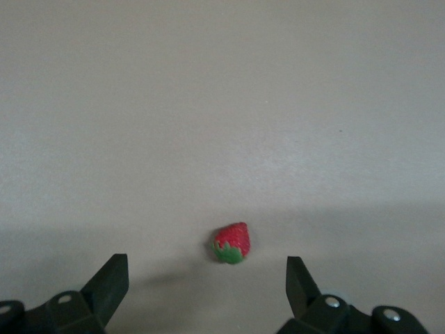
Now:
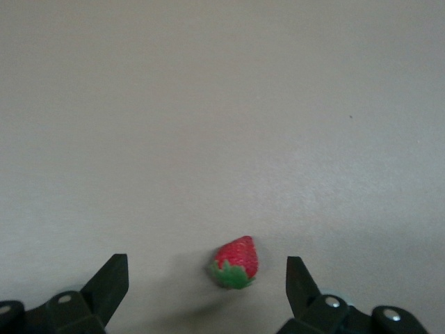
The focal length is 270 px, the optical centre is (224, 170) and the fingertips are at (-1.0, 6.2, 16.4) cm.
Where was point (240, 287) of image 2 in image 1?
[236, 263]
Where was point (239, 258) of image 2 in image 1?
[237, 241]
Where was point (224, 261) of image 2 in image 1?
[224, 243]
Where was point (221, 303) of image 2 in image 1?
[219, 276]
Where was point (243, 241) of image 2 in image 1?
[240, 227]
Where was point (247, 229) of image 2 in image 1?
[243, 215]
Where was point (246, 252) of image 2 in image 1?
[243, 236]
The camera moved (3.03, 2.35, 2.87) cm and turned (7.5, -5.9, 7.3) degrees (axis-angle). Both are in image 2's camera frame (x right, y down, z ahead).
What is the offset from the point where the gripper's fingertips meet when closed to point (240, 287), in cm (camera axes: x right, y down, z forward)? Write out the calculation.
In image 1: (236, 263)
Lens distortion: small
Without the rotation = (236, 263) rotated by (-7.5, 5.9, -7.3) degrees = (280, 302)
Disparity in x = 280 − 240 = 40 px
Pixels from centre = 280 − 224 = 56 px
Depth = (focal length × move right − pixels from centre × move ahead) ÷ disparity = (270 × 3.03 − 56 × 2.87) ÷ 40 = (818.1 − 160.72) ÷ 40 = 657.38 ÷ 40 = 16.4 cm
Right of the camera = (x − centre x) × depth ÷ focal length = (240 − 224) × 16.4 ÷ 270 = 1.0 cm
Down from the camera = (y − centre y) × depth ÷ focal length = (287 − 170) × 16.4 ÷ 270 = 7.1 cm
Offset = (right, down, depth) − fingertips = (1.0, 7.1, 16.4) − (-1.0, 6.2, 16.4) = (2.0, 0.9, 0.0) cm
If I closed now, would that point be between the fingertips? maybe
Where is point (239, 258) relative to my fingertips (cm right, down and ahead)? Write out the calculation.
In image 1: (237, 241)
Lens distortion: small
Without the rotation = (237, 241) rotated by (-7.5, 5.9, -7.3) degrees = (278, 277)
Disparity in x = 278 − 239 = 39 px
Pixels from centre = 278 − 224 = 54 px
Depth = (focal length × move right − pixels from centre × move ahead) ÷ disparity = (270 × 3.03 − 54 × 2.87) ÷ 39 = (818.1 − 154.98) ÷ 39 = 663.12 ÷ 39 = 17.0 cm
Right of the camera = (x − centre x) × depth ÷ focal length = (239 − 224) × 17.0 ÷ 270 = 0.9 cm
Down from the camera = (y − centre y) × depth ÷ focal length = (258 − 170) × 17.0 ÷ 270 = 5.5 cm
Offset = (right, down, depth) − fingertips = (0.9, 5.5, 17.0) − (-1.0, 6.2, 16.4) = (1.9, -0.7, 0.6) cm
If I closed now, would that point be between the fingertips? maybe
